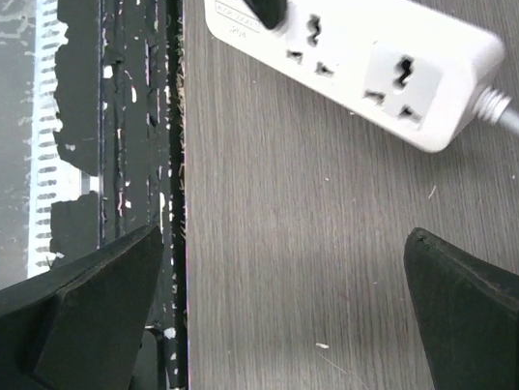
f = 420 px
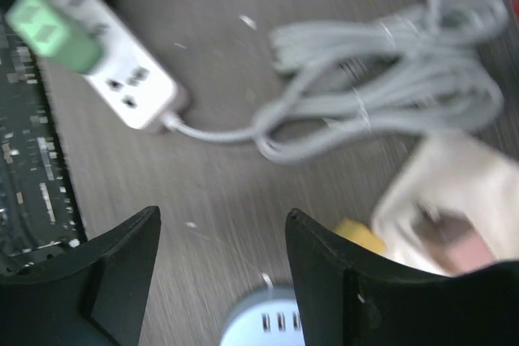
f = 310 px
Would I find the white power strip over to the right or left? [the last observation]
left

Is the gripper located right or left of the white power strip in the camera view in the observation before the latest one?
left

